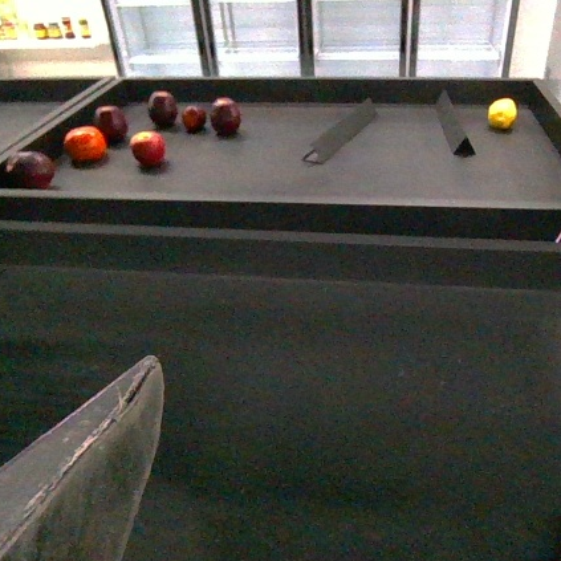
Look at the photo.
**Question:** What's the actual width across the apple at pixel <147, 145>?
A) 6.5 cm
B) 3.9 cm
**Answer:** A) 6.5 cm

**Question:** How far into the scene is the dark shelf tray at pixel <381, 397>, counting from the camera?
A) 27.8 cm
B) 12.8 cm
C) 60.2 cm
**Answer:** C) 60.2 cm

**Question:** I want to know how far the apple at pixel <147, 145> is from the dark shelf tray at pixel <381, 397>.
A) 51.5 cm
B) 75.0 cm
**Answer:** B) 75.0 cm

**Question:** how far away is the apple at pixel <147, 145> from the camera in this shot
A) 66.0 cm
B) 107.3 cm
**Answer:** B) 107.3 cm

